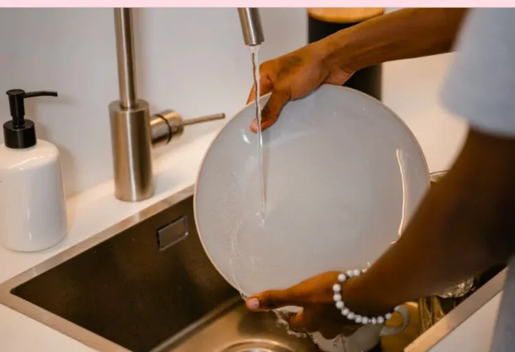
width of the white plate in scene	0.9 ft
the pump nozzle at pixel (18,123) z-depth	4.2 ft
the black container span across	0.3 ft
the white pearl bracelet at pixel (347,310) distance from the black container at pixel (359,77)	1.9 ft
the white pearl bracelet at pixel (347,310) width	0.2 ft
